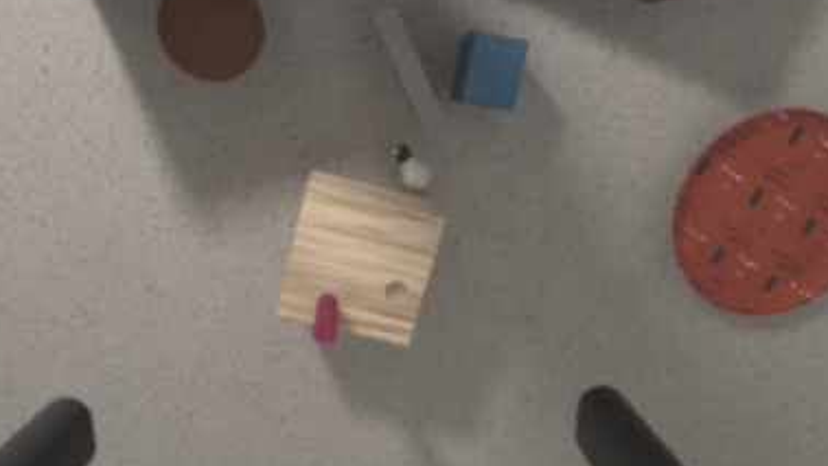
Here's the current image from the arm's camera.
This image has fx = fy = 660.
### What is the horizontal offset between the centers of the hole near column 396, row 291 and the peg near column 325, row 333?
approximately 1.8 inches

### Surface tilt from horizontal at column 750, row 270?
approximately 0 degrees

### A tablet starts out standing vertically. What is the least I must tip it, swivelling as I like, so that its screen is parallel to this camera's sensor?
approximately 77 degrees

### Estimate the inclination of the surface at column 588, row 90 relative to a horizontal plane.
approximately 0 degrees

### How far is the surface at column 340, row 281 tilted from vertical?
approximately 89 degrees

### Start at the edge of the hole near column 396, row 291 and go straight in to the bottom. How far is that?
approximately 0.2 inches

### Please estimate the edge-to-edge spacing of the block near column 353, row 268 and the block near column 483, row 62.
approximately 2.8 inches

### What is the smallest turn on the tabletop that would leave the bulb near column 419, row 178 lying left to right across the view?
approximately 59 degrees

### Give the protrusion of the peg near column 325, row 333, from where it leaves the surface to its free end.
approximately 2.2 inches

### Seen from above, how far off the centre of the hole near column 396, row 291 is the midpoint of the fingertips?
approximately 2.5 inches

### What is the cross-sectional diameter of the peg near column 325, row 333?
approximately 0.6 inches

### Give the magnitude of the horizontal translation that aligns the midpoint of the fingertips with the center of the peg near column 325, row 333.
approximately 2.4 inches

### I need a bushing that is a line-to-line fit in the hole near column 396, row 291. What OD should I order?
approximately 0.6 inches

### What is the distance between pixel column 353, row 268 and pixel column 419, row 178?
approximately 3.5 inches

